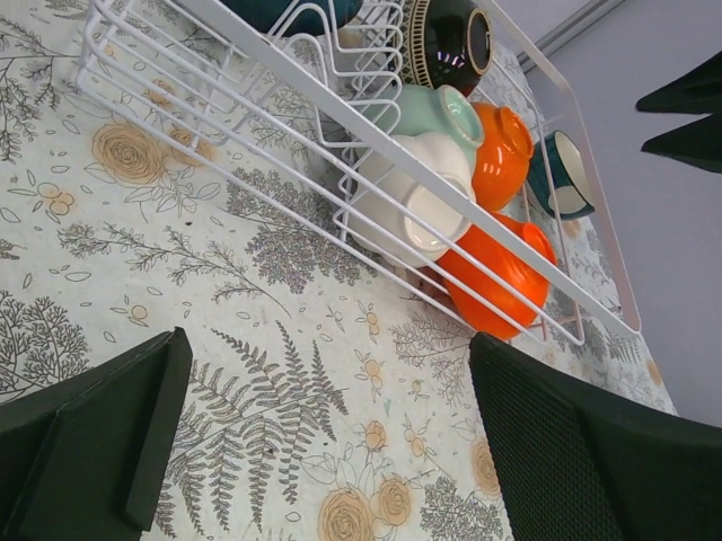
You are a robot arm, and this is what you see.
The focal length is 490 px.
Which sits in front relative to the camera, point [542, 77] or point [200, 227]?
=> point [200, 227]
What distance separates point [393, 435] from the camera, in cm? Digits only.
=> 31.5
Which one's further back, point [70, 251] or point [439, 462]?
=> point [439, 462]
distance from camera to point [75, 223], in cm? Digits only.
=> 22.6
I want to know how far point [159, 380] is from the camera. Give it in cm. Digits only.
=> 12.1
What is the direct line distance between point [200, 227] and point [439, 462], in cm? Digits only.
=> 22.3
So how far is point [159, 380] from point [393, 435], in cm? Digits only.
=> 22.1
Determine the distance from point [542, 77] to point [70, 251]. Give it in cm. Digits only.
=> 89.0
